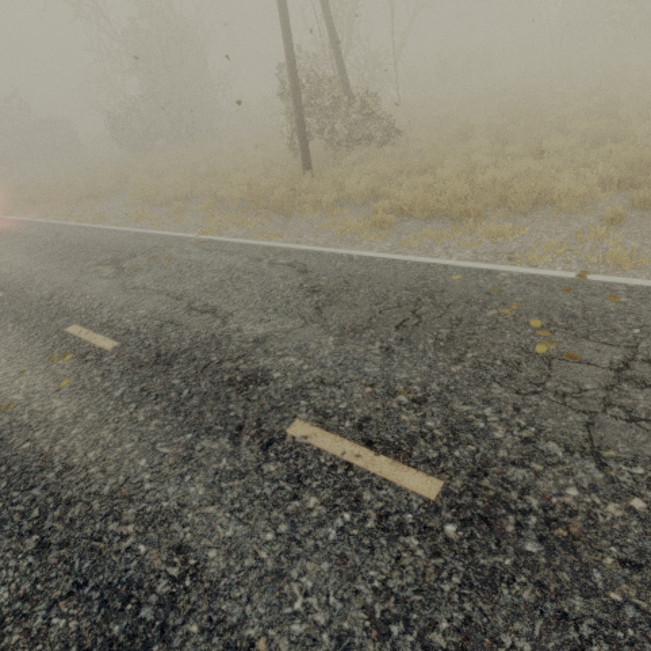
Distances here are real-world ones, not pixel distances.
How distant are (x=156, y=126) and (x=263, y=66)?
83.9 ft

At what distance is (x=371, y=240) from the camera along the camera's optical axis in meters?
8.10

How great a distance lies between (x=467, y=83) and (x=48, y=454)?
23731 millimetres

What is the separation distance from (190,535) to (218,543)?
0.89 ft

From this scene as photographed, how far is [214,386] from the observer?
16.0 feet

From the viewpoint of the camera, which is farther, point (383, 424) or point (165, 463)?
point (165, 463)

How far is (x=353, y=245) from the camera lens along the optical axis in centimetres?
799

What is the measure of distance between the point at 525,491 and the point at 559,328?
2.10m

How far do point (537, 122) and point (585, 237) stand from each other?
700cm

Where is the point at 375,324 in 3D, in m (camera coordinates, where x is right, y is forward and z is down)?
(0.62, 5.23, -0.02)

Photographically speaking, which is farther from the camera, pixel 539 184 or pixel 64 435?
pixel 539 184

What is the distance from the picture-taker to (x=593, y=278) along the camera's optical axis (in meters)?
5.12

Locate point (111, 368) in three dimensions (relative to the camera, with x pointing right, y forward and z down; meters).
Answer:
(-2.75, 5.75, 0.56)

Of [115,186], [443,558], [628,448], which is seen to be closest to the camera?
[443,558]

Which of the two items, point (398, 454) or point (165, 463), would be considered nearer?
point (398, 454)

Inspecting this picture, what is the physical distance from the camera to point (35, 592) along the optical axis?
335cm

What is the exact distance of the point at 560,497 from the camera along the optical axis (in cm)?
289

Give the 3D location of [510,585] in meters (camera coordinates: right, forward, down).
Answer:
(1.10, 2.54, 1.53)

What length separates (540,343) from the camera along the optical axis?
4.26 m

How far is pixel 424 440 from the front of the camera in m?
3.57

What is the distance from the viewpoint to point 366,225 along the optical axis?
28.2ft

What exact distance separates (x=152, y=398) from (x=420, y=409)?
9.87 feet

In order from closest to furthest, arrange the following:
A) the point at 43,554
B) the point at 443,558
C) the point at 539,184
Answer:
the point at 443,558
the point at 43,554
the point at 539,184
